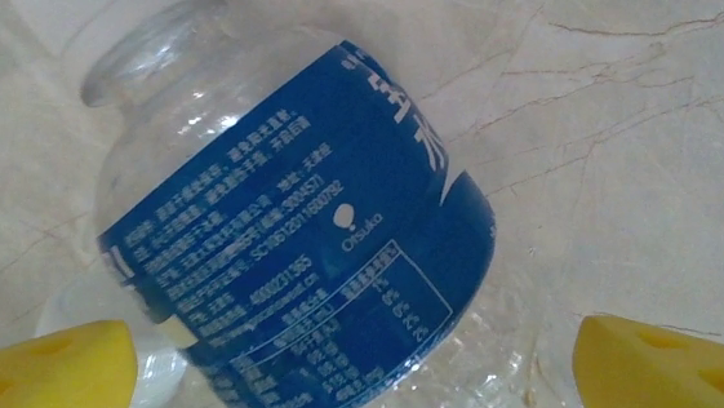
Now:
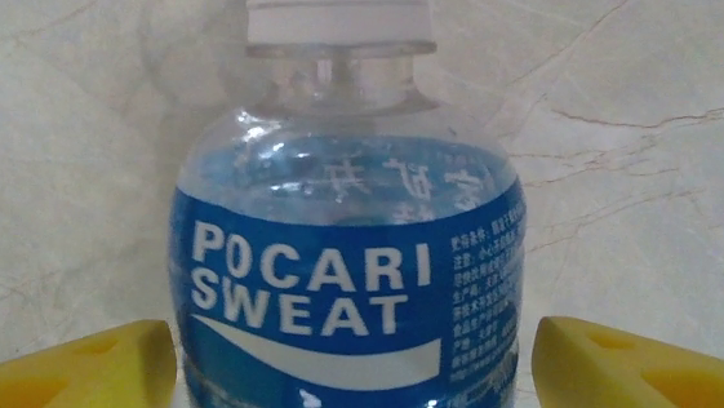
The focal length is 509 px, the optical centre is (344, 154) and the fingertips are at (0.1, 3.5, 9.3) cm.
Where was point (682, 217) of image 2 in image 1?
[704, 129]
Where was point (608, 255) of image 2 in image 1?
[628, 175]
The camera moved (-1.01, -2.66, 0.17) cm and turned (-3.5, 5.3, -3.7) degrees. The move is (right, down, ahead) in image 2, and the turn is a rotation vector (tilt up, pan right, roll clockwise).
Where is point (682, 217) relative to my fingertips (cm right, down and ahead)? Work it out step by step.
In image 1: (704, 129)
Lens distortion: small
With the camera's turn undone = (704, 129) rotated by (3.5, -5.3, 3.7) degrees = (640, 121)
Shift in y = 121 - 217 = -96 px
Pixels from centre = 121 - 154 = -33 px
Depth = (focal length × move down - pixels from centre × move ahead) / shift = (509 × (-2.66) - (-33) × 0.17) / (-96) = (-1353.94 - (-5.61)) / (-96) = -1348.33 / (-96) = 14.0 cm
Right of the camera = (x - centre x) × depth / focal length = (682 - 344) × 14.0 / 509 = 9.3 cm
Down from the camera = (y - centre y) × depth / focal length = (217 - 154) × 14.0 / 509 = 1.7 cm
From the fingertips = (right, down, depth) - fingertips = (9.3, 1.7, 14.0) - (0.1, 3.5, 9.3) = (9.2, -1.8, 4.7) cm
Between the fingers? no
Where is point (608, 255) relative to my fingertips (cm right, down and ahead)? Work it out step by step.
In image 1: (628, 175)
Lens distortion: small
With the camera's turn undone = (628, 175) rotated by (3.5, -5.3, 3.7) degrees = (568, 160)
Shift in y = 160 - 255 = -95 px
Pixels from centre = 160 - 154 = 6 px
Depth = (focal length × move down - pixels from centre × move ahead) / shift = (509 × (-2.66) - 6 × 0.17) / (-95) = (-1353.94 - 1.02) / (-95) = -1354.96 / (-95) = 14.3 cm
Right of the camera = (x - centre x) × depth / focal length = (608 - 344) × 14.3 / 509 = 7.4 cm
Down from the camera = (y - centre y) × depth / focal length = (255 - 154) × 14.3 / 509 = 2.8 cm
From the fingertips = (right, down, depth) - fingertips = (7.4, 2.8, 14.3) - (0.1, 3.5, 9.3) = (7.3, -0.7, 5.0) cm
Between the fingers? no
